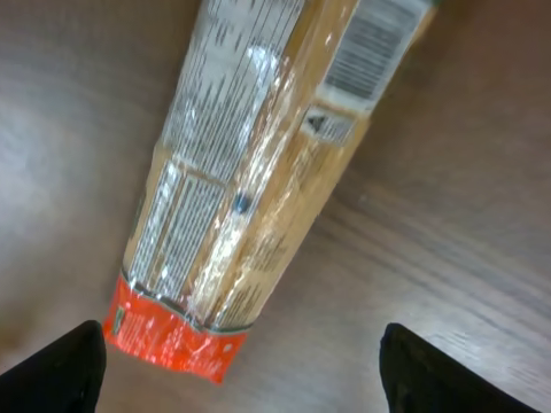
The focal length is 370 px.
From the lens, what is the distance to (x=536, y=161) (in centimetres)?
17.6

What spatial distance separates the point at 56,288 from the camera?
0.868 ft

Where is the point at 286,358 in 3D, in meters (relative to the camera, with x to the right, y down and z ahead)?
(0.007, 0.100, 0.246)

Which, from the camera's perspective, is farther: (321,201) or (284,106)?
(321,201)

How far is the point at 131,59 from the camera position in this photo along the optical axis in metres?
0.19

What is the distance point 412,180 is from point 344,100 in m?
0.06

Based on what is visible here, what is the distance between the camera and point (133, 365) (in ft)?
0.92

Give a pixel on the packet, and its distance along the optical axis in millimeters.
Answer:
[245,195], 172 millimeters

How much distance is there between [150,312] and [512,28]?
0.718ft

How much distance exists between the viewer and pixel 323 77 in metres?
0.15

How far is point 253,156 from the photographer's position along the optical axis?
0.17 m

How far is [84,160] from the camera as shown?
21.9cm

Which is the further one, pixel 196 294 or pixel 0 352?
pixel 0 352

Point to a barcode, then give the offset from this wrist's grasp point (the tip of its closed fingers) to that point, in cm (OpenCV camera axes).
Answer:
[373, 47], offset (4.7, -9.7, 5.4)

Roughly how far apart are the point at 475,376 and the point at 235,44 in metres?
0.14

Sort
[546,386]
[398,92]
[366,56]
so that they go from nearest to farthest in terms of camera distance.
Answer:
[366,56] < [398,92] < [546,386]

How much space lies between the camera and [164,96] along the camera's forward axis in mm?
195

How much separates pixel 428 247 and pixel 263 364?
0.13 metres

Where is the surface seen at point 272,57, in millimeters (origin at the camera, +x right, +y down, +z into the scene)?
(-1, -60, 149)
